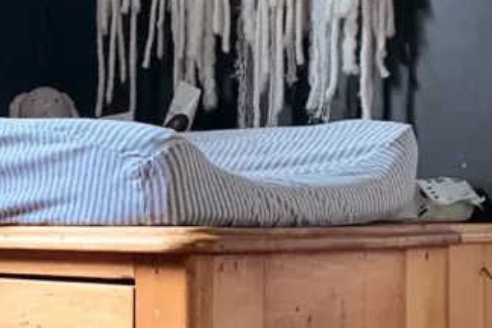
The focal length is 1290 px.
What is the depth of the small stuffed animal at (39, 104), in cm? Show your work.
Edges: (7, 112), (78, 112)
Real span ≈ 10.6 cm
Apparent span = 78 - 7 = 71 px
Distance from the camera = focal length · real span / apparent span = 1290 · 10.6 / 71 = 192.6 cm
